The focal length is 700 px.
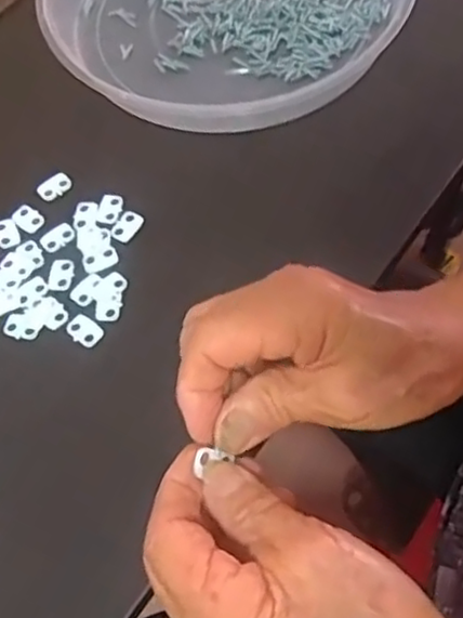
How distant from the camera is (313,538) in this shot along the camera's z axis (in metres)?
0.233

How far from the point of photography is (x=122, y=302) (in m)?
0.374

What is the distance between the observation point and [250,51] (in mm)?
445

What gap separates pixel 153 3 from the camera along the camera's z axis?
478mm

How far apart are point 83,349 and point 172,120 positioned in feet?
0.481

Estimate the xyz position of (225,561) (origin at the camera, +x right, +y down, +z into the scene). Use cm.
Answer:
(-0.2, 8.1, 23.1)

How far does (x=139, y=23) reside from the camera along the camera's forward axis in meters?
0.469

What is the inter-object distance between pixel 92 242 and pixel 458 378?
21.8cm

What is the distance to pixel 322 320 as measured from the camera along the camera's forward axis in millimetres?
245

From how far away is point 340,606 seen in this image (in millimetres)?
223

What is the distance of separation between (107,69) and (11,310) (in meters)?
0.175

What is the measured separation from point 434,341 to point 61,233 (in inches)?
8.92

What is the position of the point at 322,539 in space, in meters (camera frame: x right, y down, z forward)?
(0.031, 0.076, 0.233)

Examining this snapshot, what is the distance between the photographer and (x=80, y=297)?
0.378 m

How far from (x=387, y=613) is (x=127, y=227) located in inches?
9.70

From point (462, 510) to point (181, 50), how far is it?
34.3 cm

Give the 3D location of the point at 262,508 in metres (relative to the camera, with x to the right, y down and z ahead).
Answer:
(0.011, 0.071, 0.254)

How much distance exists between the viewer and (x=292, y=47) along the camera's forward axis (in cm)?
44.2
